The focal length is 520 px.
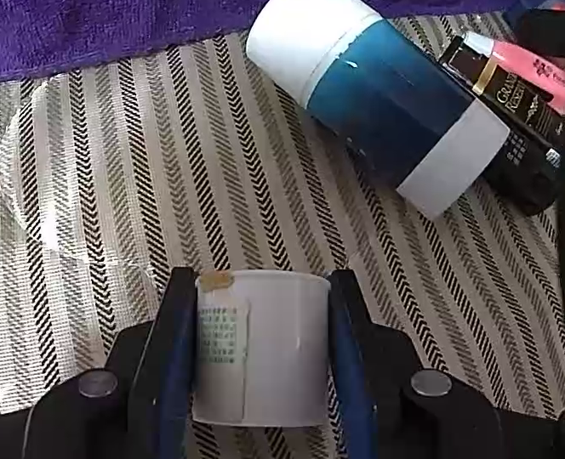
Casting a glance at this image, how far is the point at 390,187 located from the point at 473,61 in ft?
0.205

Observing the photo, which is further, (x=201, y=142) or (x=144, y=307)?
(x=201, y=142)

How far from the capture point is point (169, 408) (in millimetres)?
81

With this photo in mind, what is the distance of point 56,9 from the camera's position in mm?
120

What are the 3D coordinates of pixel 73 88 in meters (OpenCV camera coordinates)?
(-0.062, -0.041, 0.142)

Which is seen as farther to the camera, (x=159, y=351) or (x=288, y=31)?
(x=288, y=31)

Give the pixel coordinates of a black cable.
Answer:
(564, 229)

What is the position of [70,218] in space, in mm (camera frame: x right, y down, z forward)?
(-55, -2, 128)

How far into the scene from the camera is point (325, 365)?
0.107m

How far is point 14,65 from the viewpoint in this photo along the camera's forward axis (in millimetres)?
130

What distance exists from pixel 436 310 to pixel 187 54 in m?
0.107

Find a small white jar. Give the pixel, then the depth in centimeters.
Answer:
(261, 349), 9.9 centimeters

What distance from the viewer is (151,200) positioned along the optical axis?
0.136 meters

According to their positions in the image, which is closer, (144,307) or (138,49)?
(144,307)

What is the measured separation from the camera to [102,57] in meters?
0.142

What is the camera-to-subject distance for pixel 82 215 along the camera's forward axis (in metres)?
0.129

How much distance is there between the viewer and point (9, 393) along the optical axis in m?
0.108

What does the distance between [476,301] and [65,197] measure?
11.9 cm

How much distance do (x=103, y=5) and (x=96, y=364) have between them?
0.305ft
